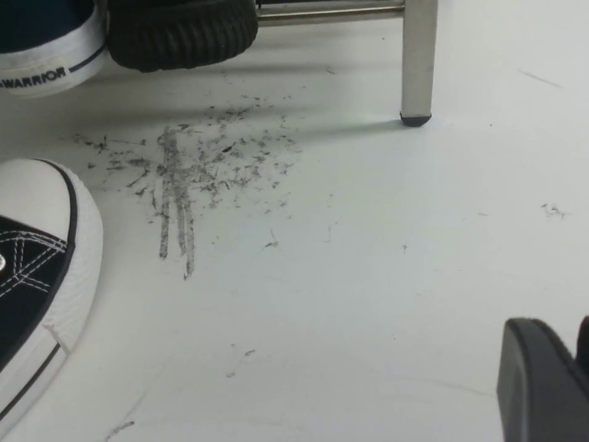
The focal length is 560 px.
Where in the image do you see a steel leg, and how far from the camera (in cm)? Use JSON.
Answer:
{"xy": [417, 62], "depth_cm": 35.8}

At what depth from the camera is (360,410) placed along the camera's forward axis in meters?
0.235

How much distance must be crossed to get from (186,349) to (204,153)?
6.26 inches

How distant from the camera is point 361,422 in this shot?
231 millimetres

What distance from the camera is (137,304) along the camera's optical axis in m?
0.293

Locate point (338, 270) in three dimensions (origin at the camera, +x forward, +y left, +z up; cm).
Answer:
(29.5, -2.4, -2.6)

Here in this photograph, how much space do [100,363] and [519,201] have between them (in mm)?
241

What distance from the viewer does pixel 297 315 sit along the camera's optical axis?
0.906 ft

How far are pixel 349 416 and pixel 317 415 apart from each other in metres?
0.014

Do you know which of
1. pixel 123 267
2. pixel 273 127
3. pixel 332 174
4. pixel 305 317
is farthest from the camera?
pixel 273 127

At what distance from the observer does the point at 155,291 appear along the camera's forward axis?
0.297m

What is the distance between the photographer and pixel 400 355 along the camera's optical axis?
25.2 cm

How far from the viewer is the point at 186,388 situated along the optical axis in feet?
0.829

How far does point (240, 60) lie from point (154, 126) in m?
0.110

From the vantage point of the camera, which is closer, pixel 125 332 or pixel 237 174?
pixel 125 332

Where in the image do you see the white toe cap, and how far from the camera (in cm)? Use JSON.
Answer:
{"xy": [11, 196], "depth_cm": 28.3}

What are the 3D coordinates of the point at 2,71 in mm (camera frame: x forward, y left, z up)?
(302, 150, 77)

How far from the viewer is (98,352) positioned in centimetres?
27.3
